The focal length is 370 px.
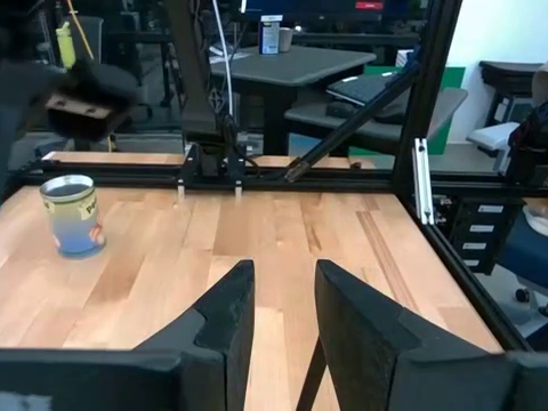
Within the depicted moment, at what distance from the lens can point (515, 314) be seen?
1.46 meters

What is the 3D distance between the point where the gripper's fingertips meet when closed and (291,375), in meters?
0.29

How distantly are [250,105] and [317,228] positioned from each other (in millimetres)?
549

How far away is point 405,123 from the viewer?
0.67 metres

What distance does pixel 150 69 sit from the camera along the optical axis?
3.43 m

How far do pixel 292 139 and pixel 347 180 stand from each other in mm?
354

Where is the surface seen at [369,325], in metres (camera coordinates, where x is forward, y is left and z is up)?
(0.069, -0.017, -0.022)

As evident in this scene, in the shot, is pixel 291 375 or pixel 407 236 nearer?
pixel 291 375

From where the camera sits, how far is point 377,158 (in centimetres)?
90.0

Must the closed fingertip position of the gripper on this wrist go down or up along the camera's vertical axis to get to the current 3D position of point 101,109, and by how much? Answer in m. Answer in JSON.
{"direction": "up", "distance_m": 0.086}

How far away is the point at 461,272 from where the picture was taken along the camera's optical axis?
517 millimetres

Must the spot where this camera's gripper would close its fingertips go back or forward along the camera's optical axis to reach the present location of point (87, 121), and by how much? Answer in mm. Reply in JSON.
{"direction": "forward", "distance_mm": 140}

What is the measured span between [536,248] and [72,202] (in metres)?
1.23

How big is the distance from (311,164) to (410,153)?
17.8 centimetres

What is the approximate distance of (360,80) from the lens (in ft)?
3.68

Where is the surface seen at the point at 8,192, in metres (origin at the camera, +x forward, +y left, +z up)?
(0.637, 0.484, 0.024)

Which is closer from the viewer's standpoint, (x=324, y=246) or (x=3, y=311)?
(x=3, y=311)

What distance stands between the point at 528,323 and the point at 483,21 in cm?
267.9

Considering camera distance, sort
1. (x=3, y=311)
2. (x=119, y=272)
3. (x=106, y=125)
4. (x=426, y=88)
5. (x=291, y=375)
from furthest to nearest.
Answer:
1. (x=426, y=88)
2. (x=119, y=272)
3. (x=3, y=311)
4. (x=291, y=375)
5. (x=106, y=125)

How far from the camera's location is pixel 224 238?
1.855ft

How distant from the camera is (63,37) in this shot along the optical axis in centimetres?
222.7

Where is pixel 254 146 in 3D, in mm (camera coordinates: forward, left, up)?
(1040, 58, 165)

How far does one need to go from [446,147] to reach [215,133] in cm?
335.1

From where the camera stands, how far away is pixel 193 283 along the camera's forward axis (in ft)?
1.55

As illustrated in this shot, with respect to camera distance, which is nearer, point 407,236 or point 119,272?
point 119,272

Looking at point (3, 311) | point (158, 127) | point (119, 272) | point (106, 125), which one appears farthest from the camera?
point (158, 127)

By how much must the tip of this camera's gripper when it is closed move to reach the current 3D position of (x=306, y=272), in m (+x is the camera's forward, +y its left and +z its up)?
(0.395, -0.041, -0.070)
